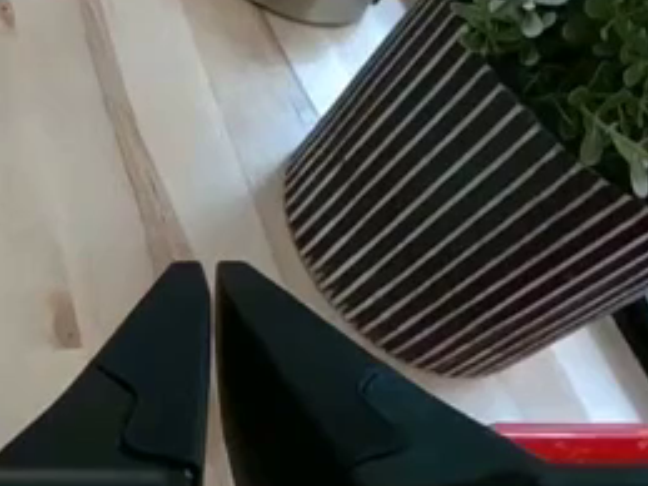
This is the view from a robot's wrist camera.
In this photo, of the point at (454, 26) and the point at (424, 379), the more distant one is the point at (424, 379).
From the viewpoint of this photo, the point at (103, 209) is 28.9 cm away.
Going straight from the point at (103, 209) to the point at (439, 103) covers 12.2 cm.
Measured from the camera, the point at (288, 214) is 34.2 cm away.
From the viewpoint of this photo, the point at (594, 169) is 24.7 cm away.
